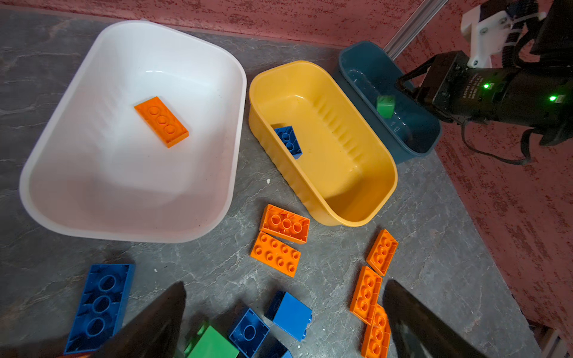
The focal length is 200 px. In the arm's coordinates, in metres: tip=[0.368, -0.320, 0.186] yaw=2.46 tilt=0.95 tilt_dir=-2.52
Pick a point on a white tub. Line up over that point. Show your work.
White tub: at (106, 184)
Spot straight below the gripper: (231, 284)
Gap right in the image ≈ -0.150 m
Gap up in the image ≈ 0.098 m
Image right, in the arm's axes = (cos(yaw), sin(yaw)) = (cos(2.46), sin(2.46)) = (-0.777, 0.630)
Image up, in the arm's axes = (-sin(yaw), cos(yaw)) = (-0.630, -0.777)
Move = gap right · image right + gap up · image up = -0.150 · (-0.777, 0.630) + 0.098 · (-0.630, -0.777) = (0.055, -0.171) m
Goal = tip + move = (0.368, -0.320) + (0.055, -0.171) = (0.423, -0.491) m
Distance to move = √(0.055² + (-0.171)²) = 0.180 m
Lined up before the move (within 0.02 m)? 0.180 ≥ 0.02, so no
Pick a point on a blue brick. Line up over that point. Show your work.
Blue brick: at (98, 321)
Spot straight below the gripper: (231, 284)
Gap right in the image ≈ -0.117 m
Gap up in the image ≈ -0.025 m
Image right, in the arm's axes = (cos(yaw), sin(yaw)) = (cos(2.46), sin(2.46)) = (-0.777, 0.630)
Image up, in the arm's axes = (-sin(yaw), cos(yaw)) = (-0.630, -0.777)
Move = gap right · image right + gap up · image up = -0.117 · (-0.777, 0.630) + (-0.025) · (-0.630, -0.777) = (0.107, -0.054) m
Goal = tip + move = (0.368, -0.320) + (0.107, -0.054) = (0.475, -0.374) m
Distance to move = √(0.107² + (-0.054)²) = 0.120 m
Lined up before the move (within 0.02 m)? 0.120 ≥ 0.02, so no
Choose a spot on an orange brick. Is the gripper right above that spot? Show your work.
Orange brick: at (152, 109)
Spot straight below the gripper: (231, 284)
Gap right in the image ≈ -0.125 m
Gap up in the image ≈ 0.195 m
Image right, in the arm's axes = (cos(yaw), sin(yaw)) = (cos(2.46), sin(2.46)) = (-0.777, 0.630)
Image up, in the arm's axes = (-sin(yaw), cos(yaw)) = (-0.630, -0.777)
Move = gap right · image right + gap up · image up = -0.125 · (-0.777, 0.630) + 0.195 · (-0.630, -0.777) = (-0.026, -0.230) m
Goal = tip + move = (0.368, -0.320) + (-0.026, -0.230) = (0.342, -0.550) m
Distance to move = √((-0.026)² + (-0.230)²) = 0.231 m
Lined up (within 0.02 m)? 0.231 ≥ 0.02, so no
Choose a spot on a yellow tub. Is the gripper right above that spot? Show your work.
Yellow tub: at (343, 175)
Spot straight below the gripper: (231, 284)
Gap right in the image ≈ 0.177 m
Gap up in the image ≈ 0.159 m
Image right, in the arm's axes = (cos(yaw), sin(yaw)) = (cos(2.46), sin(2.46)) = (-0.777, 0.630)
Image up, in the arm's axes = (-sin(yaw), cos(yaw)) = (-0.630, -0.777)
Move = gap right · image right + gap up · image up = 0.177 · (-0.777, 0.630) + 0.159 · (-0.630, -0.777) = (-0.238, -0.012) m
Goal = tip + move = (0.368, -0.320) + (-0.238, -0.012) = (0.130, -0.332) m
Distance to move = √((-0.238)² + (-0.012)²) = 0.238 m
Lined up (within 0.02 m)? 0.238 ≥ 0.02, so no
